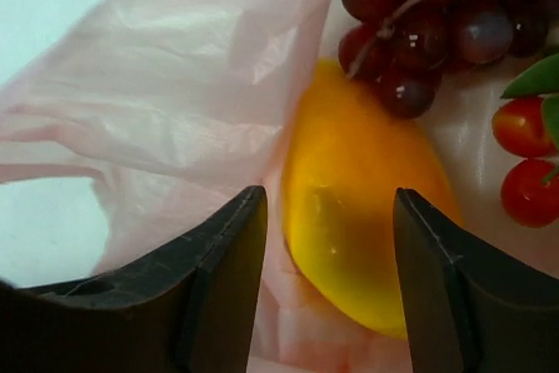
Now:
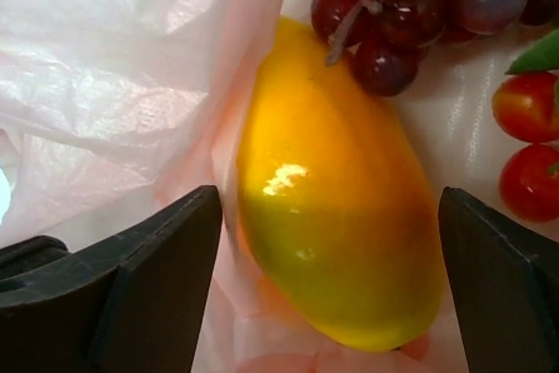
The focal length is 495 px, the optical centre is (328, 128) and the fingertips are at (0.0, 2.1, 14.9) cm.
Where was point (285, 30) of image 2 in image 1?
[323, 69]
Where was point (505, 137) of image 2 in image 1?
[505, 153]
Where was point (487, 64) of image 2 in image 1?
[488, 92]
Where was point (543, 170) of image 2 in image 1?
[537, 181]
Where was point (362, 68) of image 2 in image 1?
[387, 95]
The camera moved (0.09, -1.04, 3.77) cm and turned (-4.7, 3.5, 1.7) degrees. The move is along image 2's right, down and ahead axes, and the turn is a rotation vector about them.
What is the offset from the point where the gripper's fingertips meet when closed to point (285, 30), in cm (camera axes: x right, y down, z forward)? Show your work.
In image 1: (323, 69)
Lens distortion: small
Corrected for the turn = (323, 69) rotated by (4.7, -3.5, -1.7) degrees = (290, 28)
Shift in x = 290 − 285 = 5 px, too small to triangulate
Depth ≈ 15.1 cm
Right of the camera = (x − centre x) × depth / focal length = (285 − 328) × 15.1 / 495 = -1.3 cm
Down from the camera = (y − centre y) × depth / focal length = (30 − 128) × 15.1 / 495 = -3.0 cm
From the fingertips = (right, down, depth) − fingertips = (-1.3, -3.0, 15.1) − (0.0, 2.1, 14.9) = (-1.3, -5.1, 0.2) cm
Between the fingers? no
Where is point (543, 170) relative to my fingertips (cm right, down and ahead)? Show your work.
In image 1: (537, 181)
Lens distortion: small
Corrected for the turn = (537, 181) rotated by (4.7, -3.5, -1.7) degrees = (502, 134)
Shift in x = 502 − 543 = -41 px
Pixels from centre = 502 − 328 = 174 px
Depth = (focal length × move right − pixels from centre × move ahead) / shift = (495 × 0.09 − 174 × 3.77) / (-41) = (44.55 − 655.98) / (-41) = -611.43 / (-41) = 14.9 cm
Right of the camera = (x − centre x) × depth / focal length = (543 − 328) × 14.9 / 495 = 6.5 cm
Down from the camera = (y − centre y) × depth / focal length = (170 − 128) × 14.9 / 495 = 1.3 cm
From the fingertips = (right, down, depth) − fingertips = (6.5, 1.3, 14.9) − (0.0, 2.1, 14.9) = (6.5, -0.8, 0.0) cm
Between the fingers? no
